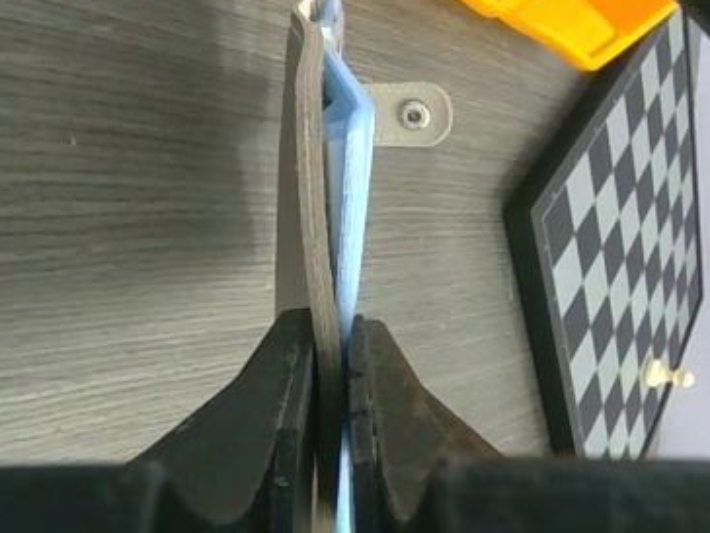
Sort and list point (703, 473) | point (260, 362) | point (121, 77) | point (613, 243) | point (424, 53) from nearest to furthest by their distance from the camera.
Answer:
1. point (703, 473)
2. point (260, 362)
3. point (121, 77)
4. point (424, 53)
5. point (613, 243)

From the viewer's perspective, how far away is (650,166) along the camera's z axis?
1.974 feet

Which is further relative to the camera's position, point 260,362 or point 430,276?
point 430,276

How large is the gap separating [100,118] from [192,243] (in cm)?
5.2

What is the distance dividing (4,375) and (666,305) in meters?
0.58

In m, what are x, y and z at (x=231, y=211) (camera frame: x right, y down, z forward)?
(-0.042, -0.018, 0.282)

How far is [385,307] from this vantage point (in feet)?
1.21

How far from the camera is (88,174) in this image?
232 mm

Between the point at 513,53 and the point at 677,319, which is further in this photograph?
the point at 677,319

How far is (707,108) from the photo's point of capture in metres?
0.79

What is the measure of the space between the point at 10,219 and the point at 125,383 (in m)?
0.06

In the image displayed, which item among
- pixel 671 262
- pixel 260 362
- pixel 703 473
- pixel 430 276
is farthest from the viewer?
pixel 671 262

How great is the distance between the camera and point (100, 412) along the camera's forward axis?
246mm

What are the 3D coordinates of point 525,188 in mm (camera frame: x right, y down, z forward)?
(94, -43, 465)

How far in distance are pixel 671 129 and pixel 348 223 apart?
0.58m

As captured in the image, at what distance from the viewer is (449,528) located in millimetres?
37

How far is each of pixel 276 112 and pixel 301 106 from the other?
167 mm

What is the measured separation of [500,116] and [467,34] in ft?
0.18

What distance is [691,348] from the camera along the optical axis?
0.81 metres

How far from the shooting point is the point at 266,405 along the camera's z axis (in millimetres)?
99

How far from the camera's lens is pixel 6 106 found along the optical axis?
209 millimetres

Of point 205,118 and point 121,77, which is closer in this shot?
point 121,77

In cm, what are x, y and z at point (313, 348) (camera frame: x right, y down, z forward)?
(-0.6, 1.2, 12.9)
